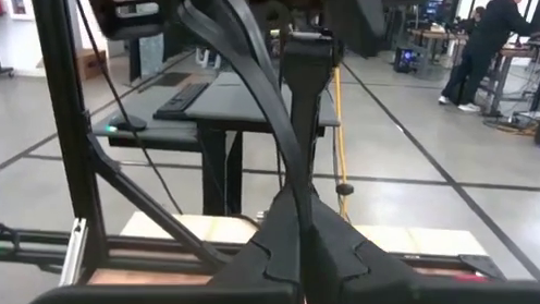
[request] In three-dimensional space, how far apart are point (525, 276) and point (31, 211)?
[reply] Approximately 2.96m.
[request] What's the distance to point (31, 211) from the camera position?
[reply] Approximately 2.21m.
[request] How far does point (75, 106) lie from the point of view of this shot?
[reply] Approximately 0.51m.
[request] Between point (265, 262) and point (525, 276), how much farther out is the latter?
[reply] Approximately 1.89m.
